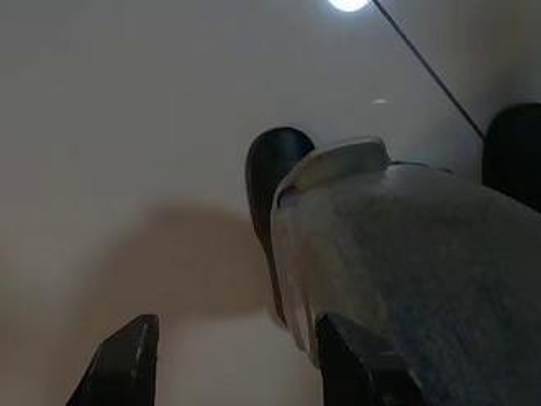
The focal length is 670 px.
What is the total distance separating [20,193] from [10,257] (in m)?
0.060

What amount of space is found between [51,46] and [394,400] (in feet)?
1.822

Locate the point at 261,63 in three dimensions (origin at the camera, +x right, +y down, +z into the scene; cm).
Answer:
(-0.9, -11.9, 59.2)

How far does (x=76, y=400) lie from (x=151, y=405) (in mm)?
17

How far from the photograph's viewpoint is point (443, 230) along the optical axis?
157mm

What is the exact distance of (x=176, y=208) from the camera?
1.979ft

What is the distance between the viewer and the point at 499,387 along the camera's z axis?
10.6 centimetres

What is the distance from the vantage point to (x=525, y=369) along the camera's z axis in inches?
4.33

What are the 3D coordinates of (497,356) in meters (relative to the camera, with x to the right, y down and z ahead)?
(0.038, 0.026, 0.113)

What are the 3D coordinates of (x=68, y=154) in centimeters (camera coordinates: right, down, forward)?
(-18.1, -4.3, 59.0)

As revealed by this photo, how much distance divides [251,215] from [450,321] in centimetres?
49.0

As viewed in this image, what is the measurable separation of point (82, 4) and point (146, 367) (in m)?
0.533

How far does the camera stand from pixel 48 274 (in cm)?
60.1

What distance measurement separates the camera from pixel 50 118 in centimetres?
58.4

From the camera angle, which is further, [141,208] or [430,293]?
[141,208]

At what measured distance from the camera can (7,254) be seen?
1.955 feet

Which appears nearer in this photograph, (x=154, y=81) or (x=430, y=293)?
(x=430, y=293)

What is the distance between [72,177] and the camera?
1.944 ft

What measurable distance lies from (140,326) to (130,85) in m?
0.507

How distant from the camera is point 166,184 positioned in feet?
1.968
